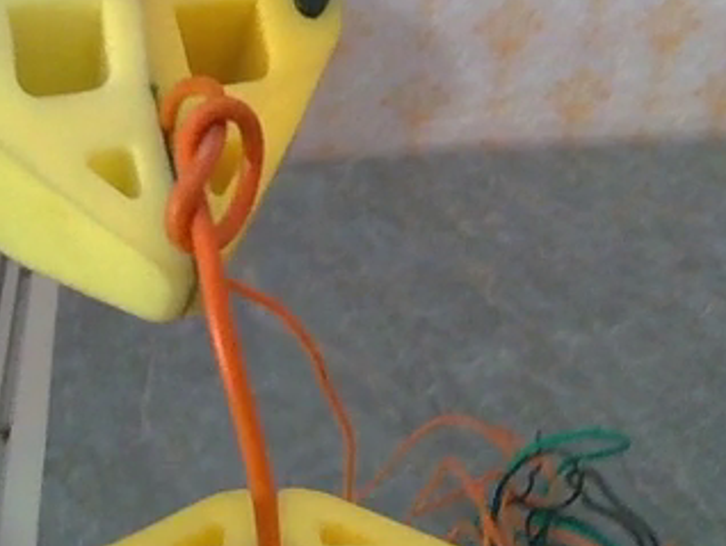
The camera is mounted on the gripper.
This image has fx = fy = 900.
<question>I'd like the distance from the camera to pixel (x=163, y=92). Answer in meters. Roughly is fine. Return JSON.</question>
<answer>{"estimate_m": 0.10}</answer>
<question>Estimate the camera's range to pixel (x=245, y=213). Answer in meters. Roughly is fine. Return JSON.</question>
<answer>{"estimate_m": 0.10}</answer>
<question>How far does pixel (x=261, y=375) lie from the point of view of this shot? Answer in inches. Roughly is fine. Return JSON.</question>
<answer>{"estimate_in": 19}</answer>
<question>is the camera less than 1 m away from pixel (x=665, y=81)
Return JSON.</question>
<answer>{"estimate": true}</answer>
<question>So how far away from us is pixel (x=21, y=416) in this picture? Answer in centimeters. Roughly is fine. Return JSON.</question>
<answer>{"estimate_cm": 46}</answer>
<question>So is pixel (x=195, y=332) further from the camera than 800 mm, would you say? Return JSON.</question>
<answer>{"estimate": false}</answer>
